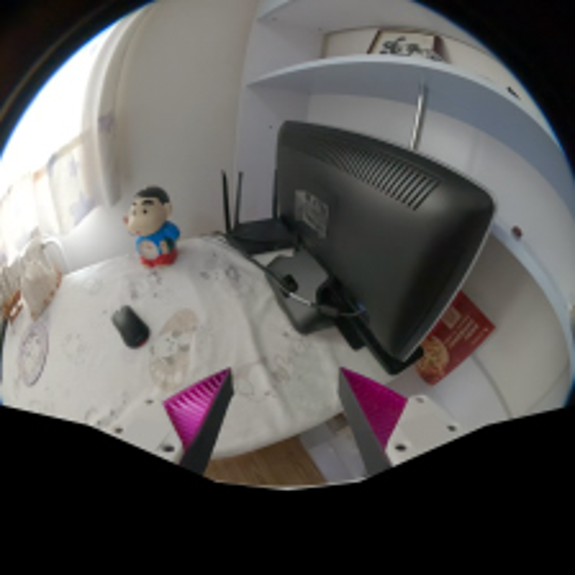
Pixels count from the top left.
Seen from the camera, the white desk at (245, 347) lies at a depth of 0.433 meters.
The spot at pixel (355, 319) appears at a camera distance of 0.486 meters.
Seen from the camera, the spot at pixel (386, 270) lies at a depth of 0.289 meters.
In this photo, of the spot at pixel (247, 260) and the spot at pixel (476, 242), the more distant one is the spot at pixel (247, 260).
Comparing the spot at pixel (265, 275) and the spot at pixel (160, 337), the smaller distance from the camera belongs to the spot at pixel (160, 337).
